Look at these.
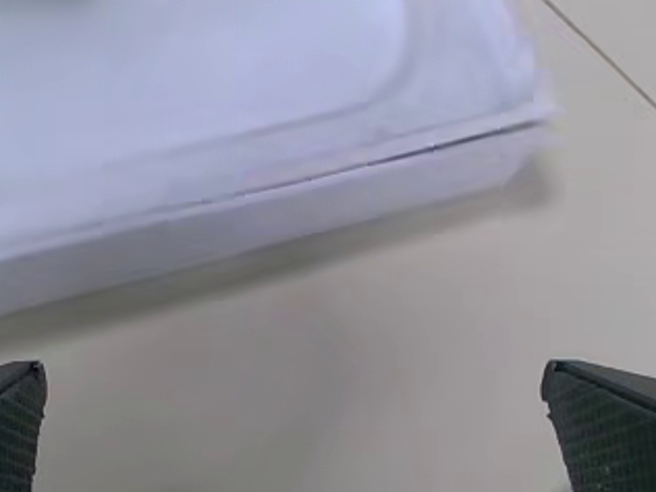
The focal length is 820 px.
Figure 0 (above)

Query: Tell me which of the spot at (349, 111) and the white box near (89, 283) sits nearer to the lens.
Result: white box near (89, 283)
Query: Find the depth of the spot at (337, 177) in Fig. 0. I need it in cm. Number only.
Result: 15.9
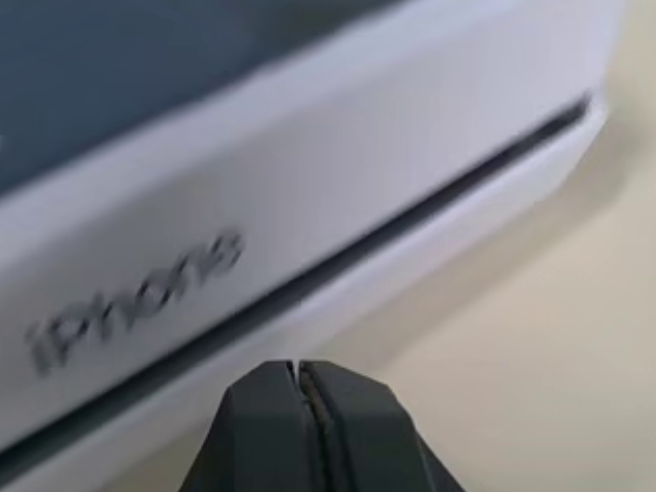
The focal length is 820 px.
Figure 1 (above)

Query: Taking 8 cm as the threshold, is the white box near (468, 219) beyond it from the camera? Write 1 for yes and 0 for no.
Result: 1
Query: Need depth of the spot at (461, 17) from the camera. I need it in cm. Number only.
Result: 11.5
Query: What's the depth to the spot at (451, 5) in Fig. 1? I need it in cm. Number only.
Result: 11.7
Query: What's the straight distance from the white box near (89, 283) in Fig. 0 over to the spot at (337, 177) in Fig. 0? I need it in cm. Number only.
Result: 5.1
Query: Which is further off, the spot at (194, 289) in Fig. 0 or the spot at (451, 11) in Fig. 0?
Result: spot at (451, 11) in Fig. 0
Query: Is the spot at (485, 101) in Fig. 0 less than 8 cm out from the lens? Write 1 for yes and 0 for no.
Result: 0
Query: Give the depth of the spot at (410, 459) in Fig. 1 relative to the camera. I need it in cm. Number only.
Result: 7.1
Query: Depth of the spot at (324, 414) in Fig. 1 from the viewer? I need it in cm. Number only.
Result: 7.8
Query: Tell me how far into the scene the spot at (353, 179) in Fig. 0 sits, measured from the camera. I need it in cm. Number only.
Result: 16.2
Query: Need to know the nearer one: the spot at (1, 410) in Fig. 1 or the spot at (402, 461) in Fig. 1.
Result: spot at (402, 461) in Fig. 1
